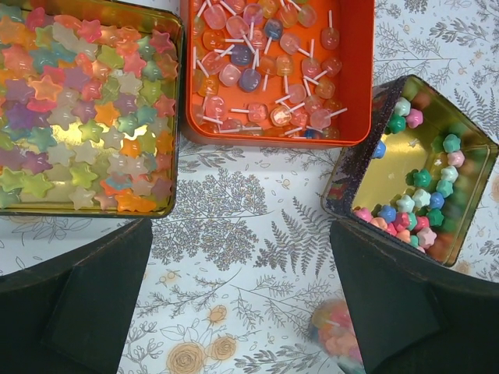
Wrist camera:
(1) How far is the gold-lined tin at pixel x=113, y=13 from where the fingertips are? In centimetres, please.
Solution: The gold-lined tin at pixel x=113, y=13 is 22.4cm away.
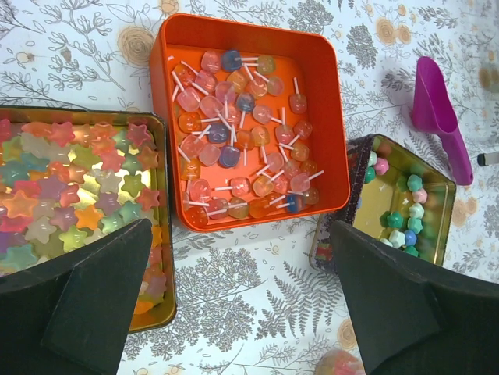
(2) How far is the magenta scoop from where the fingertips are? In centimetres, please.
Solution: The magenta scoop is 39.1cm away.
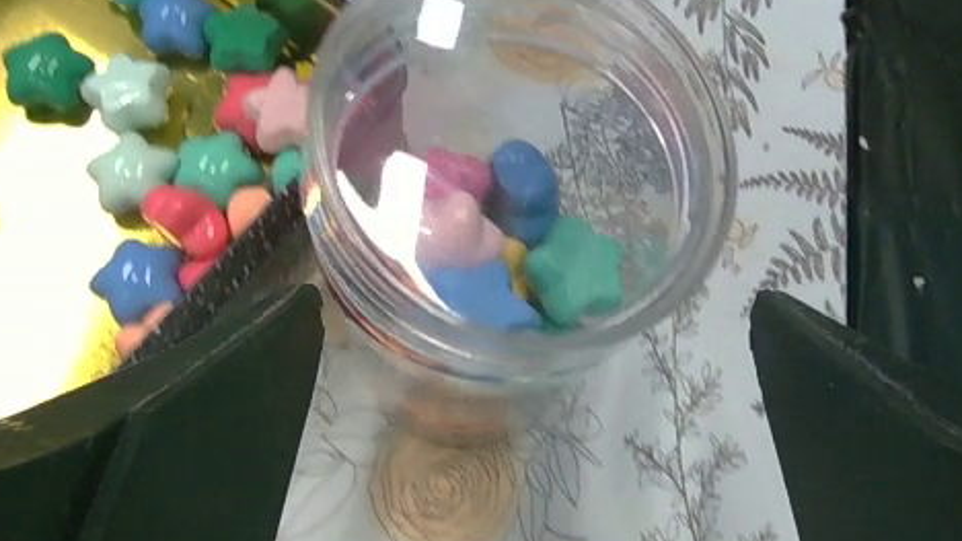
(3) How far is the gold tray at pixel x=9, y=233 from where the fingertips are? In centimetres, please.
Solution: The gold tray is 16.2cm away.
